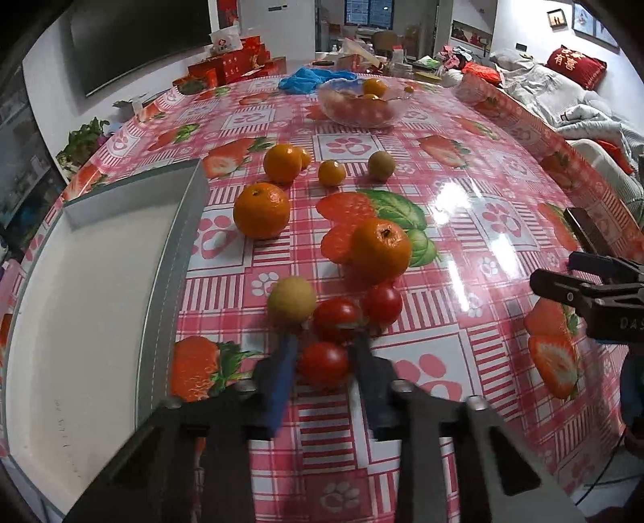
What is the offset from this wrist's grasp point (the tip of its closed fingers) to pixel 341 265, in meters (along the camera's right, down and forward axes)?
(0.011, -0.041, 0.025)

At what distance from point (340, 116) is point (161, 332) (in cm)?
28.8

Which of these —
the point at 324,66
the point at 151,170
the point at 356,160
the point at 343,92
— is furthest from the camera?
the point at 324,66

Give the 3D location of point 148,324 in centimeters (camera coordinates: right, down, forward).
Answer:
(-8.8, 2.5, 10.0)

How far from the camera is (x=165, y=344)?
115 mm

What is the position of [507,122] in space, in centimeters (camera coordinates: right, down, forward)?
(38.8, -32.4, 34.1)

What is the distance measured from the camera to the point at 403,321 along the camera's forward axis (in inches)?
5.30

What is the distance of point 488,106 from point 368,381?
642 millimetres

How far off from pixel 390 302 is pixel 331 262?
50mm

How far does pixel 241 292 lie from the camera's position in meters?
0.145

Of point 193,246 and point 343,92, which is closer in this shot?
point 193,246

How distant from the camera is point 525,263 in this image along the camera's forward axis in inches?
6.19

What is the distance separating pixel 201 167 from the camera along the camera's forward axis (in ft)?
0.576

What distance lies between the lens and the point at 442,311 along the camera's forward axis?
0.452ft

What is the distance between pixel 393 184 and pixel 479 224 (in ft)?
0.278

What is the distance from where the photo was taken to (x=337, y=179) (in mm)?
189

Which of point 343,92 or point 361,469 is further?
point 343,92

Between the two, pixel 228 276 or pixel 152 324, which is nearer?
pixel 152 324

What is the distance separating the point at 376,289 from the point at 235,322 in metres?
0.081

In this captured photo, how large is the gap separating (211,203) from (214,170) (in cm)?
5.8

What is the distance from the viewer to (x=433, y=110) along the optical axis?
1.125 ft

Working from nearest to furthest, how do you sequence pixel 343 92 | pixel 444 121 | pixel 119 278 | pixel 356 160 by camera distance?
pixel 119 278
pixel 356 160
pixel 343 92
pixel 444 121

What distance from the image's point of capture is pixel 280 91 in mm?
386

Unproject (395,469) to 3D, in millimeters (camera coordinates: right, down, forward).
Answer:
(35, 94, 90)

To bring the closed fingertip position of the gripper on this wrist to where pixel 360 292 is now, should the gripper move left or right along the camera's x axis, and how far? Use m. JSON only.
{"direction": "right", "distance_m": 0.021}

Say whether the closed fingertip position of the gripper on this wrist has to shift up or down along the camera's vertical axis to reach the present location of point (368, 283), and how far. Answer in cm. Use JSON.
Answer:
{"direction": "up", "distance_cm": 3.0}

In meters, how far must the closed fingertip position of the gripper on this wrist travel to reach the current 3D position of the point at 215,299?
0.071
